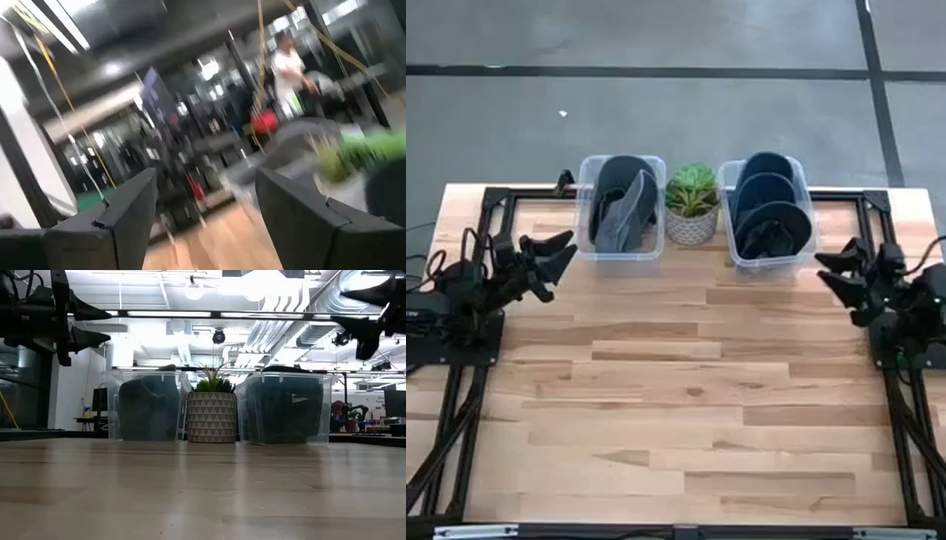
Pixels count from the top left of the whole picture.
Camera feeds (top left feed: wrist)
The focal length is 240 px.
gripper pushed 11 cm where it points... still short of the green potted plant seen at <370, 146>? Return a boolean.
true
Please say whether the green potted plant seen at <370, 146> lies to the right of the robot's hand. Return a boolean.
true
